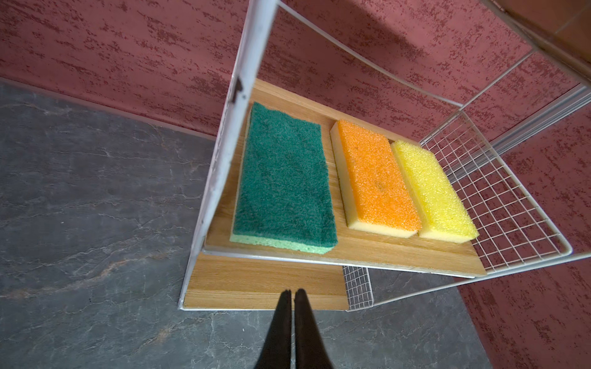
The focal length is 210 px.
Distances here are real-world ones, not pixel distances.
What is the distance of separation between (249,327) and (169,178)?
284 mm

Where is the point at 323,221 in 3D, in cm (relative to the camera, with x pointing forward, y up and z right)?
(15.1, -2.6, 2.1)

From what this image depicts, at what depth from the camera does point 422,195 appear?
0.220 m

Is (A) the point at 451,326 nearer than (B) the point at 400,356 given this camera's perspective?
No

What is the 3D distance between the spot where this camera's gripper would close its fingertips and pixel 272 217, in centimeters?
5.3

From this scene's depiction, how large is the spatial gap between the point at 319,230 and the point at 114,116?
1.575ft

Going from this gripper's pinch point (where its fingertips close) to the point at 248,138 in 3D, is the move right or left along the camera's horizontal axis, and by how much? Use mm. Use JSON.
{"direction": "left", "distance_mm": 35}

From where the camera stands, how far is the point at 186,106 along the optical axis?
445mm

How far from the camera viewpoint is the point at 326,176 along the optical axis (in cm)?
17.5

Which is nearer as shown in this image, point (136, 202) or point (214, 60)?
point (136, 202)

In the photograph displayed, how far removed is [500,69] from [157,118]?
732mm

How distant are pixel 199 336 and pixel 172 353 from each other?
35 mm

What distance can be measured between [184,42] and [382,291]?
0.603 m

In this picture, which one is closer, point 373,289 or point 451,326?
point 373,289

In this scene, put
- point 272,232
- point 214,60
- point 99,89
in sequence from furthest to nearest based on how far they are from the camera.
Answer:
point 99,89 > point 214,60 > point 272,232

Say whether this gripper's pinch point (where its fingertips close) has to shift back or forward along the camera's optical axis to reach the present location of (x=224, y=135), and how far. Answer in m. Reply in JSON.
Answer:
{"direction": "back", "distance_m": 0.035}

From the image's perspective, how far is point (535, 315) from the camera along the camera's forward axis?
49.6 centimetres

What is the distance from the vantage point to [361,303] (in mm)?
378

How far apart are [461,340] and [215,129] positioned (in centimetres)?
75.7

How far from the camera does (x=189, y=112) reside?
45.7 centimetres

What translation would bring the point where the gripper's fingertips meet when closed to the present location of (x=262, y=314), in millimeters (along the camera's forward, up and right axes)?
(249, -152, -51)

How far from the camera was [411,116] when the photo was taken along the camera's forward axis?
1.650 feet

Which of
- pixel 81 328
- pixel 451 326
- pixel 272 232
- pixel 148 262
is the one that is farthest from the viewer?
pixel 451 326

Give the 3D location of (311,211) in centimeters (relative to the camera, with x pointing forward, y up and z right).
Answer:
(15.2, -1.9, 1.3)

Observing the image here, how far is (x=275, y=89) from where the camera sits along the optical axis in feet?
0.814

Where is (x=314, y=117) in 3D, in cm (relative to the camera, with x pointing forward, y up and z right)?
(25.3, 7.4, 2.6)

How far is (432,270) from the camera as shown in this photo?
0.199m
